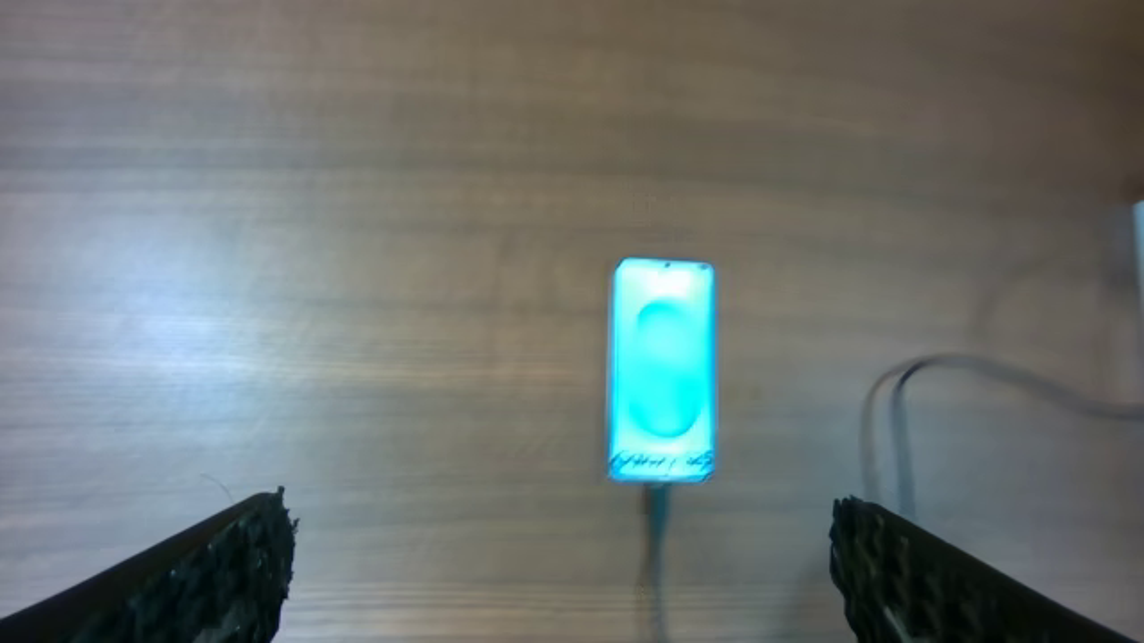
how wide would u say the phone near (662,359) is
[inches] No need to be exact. 3 in
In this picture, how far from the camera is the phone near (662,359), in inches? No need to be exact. 15 in
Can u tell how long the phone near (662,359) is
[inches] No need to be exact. 6 in
